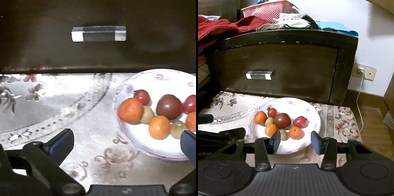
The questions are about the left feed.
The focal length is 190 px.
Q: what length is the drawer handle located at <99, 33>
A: 9.2 centimeters
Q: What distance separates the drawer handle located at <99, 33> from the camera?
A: 30.0 centimeters
